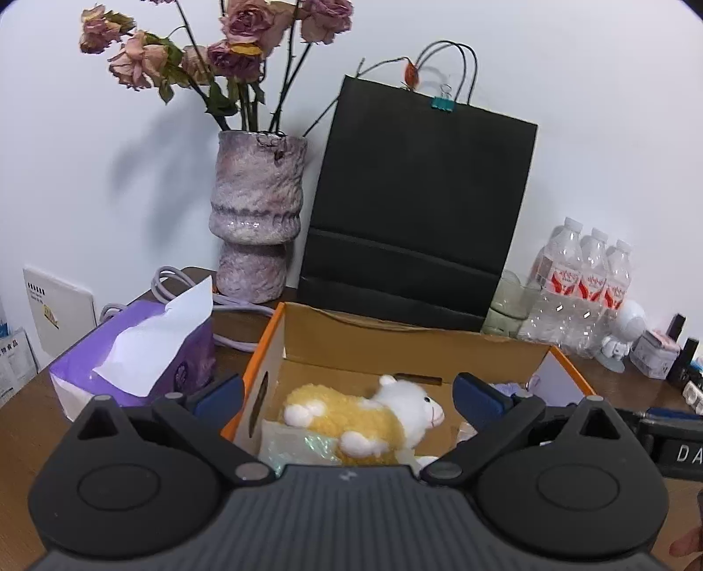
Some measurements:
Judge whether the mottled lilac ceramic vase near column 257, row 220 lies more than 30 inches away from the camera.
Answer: No
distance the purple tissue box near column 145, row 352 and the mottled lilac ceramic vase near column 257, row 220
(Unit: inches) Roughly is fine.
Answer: 10 inches
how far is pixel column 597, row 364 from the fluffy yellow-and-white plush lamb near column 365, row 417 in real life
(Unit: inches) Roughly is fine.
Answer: 20 inches
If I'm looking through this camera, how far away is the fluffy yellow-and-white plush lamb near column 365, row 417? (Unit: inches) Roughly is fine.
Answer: 9 inches
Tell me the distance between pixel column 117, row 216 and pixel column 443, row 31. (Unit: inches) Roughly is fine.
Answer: 28 inches
